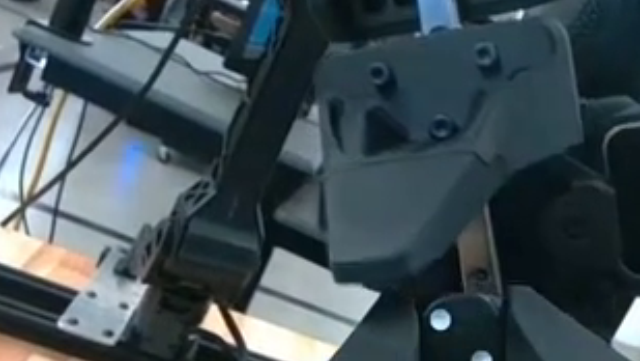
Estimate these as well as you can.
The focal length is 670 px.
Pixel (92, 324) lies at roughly 0.60 m from the camera.
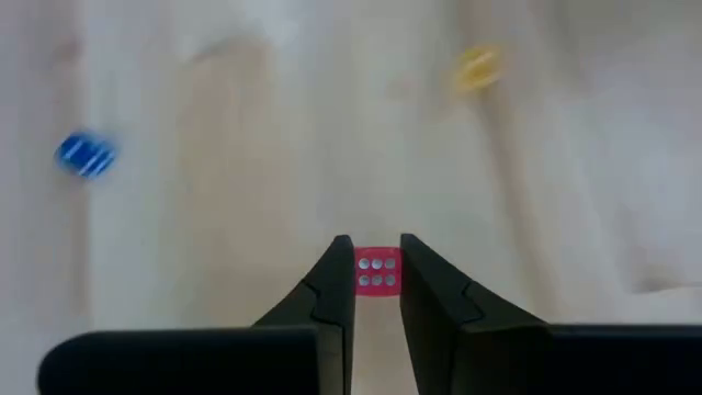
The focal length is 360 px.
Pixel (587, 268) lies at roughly 0.15 m from the camera.
